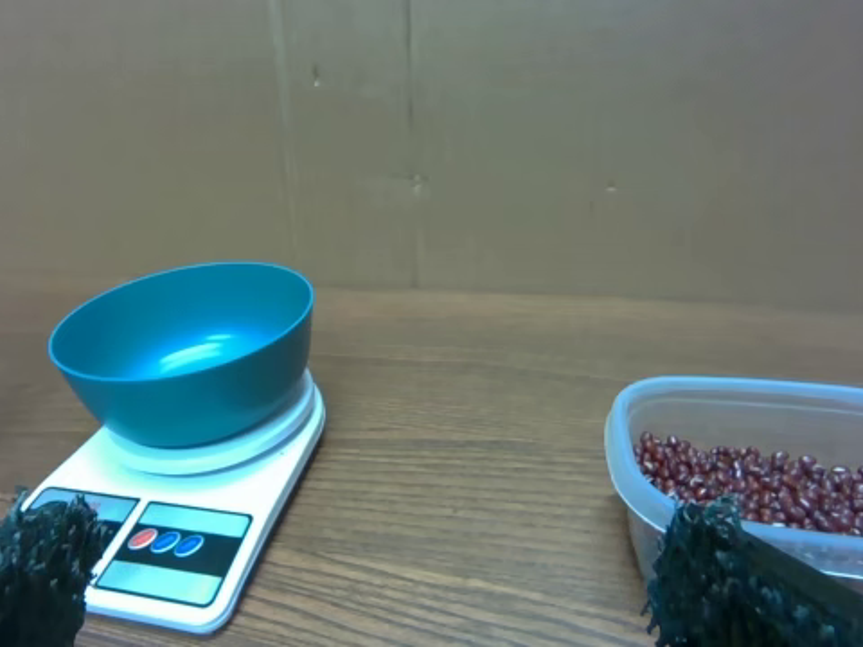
1. If the photo were rotated 180 degrees, which side would the bright blue bowl at pixel [178, 353] end up on, left or right?
Right
2. To bring the red button at pixel [146, 536] within the gripper's grasp, should the gripper travel toward the camera image's left side?
Yes
